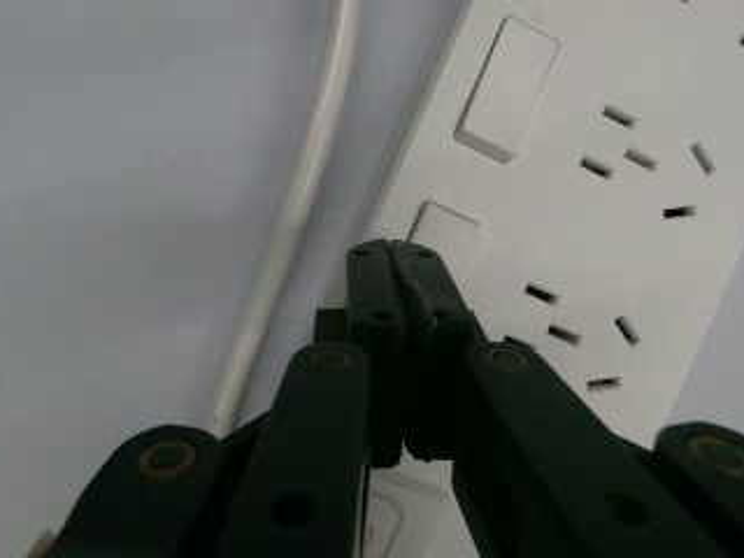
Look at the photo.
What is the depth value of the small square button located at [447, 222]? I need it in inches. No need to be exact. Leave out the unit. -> 4
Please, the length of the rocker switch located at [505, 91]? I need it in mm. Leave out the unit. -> 30
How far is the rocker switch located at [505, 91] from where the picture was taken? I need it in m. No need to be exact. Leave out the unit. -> 0.11
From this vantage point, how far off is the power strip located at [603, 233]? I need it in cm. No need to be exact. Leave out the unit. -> 12
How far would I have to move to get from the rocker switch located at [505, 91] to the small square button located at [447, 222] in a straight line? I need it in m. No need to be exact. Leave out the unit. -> 0.03
